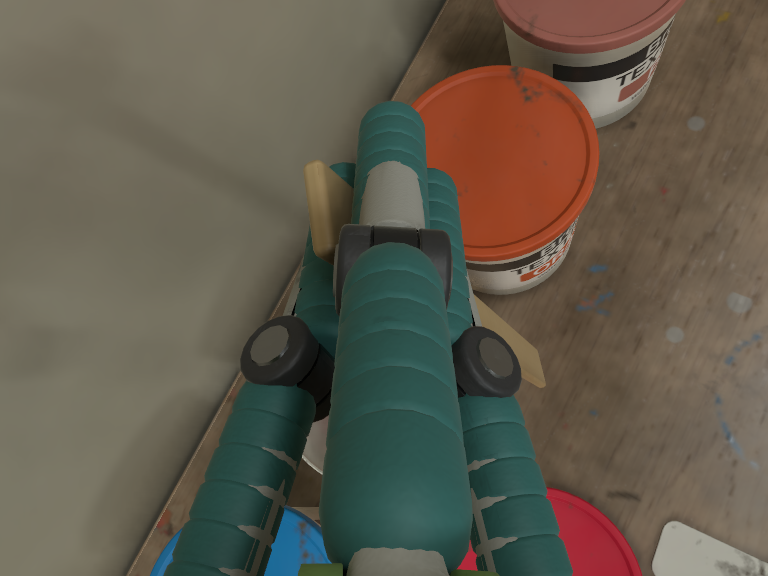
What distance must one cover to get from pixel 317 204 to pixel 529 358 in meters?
0.170

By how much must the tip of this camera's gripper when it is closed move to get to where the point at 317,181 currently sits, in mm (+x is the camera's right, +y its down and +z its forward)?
(-12, 1, -27)

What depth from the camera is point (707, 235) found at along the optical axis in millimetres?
427

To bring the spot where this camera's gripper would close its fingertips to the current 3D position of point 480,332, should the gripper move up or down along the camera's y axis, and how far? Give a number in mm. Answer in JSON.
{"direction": "down", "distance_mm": 27}

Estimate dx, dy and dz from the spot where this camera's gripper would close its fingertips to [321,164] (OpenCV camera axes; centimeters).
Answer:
(-1.1, -0.2, -2.6)

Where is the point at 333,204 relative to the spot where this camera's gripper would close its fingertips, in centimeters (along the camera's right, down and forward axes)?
(-0.9, 0.5, -2.7)

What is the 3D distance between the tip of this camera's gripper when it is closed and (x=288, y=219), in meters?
0.347

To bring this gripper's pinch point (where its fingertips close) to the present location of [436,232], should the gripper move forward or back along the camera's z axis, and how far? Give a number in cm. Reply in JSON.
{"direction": "back", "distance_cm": 4.2}

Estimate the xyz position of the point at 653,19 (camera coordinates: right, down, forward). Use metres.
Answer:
(0.157, -0.156, 0.354)

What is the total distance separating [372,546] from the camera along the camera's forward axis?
0.048m

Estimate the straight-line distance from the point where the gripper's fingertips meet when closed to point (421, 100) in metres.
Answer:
0.268

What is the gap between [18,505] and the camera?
0.343 m

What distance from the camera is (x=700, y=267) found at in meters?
0.423

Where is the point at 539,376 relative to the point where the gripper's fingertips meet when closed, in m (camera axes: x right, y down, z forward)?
(0.066, 0.057, 0.131)

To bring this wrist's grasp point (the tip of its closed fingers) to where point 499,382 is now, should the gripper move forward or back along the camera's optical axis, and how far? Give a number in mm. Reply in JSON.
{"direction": "back", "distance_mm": 27}

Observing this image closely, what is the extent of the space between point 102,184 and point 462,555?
0.987 feet

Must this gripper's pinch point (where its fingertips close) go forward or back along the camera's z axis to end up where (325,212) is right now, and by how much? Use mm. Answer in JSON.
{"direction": "back", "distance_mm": 29}

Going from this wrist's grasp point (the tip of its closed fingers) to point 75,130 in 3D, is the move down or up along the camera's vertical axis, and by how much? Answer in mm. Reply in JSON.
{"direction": "up", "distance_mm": 53}

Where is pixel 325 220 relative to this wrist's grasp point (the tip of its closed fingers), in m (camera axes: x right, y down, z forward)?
(-0.010, 0.008, -0.030)
